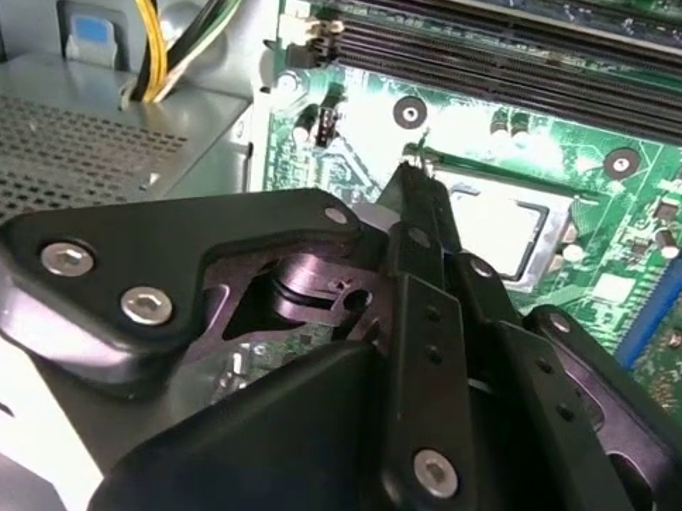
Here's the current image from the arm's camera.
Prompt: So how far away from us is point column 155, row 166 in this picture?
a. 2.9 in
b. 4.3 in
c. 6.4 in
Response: c.

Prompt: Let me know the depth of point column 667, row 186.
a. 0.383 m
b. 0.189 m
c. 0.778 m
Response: b.

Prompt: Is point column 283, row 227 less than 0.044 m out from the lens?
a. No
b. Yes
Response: a.

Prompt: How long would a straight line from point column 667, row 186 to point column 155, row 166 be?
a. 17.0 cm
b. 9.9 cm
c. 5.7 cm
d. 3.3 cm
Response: a.

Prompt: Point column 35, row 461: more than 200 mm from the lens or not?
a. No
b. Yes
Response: a.

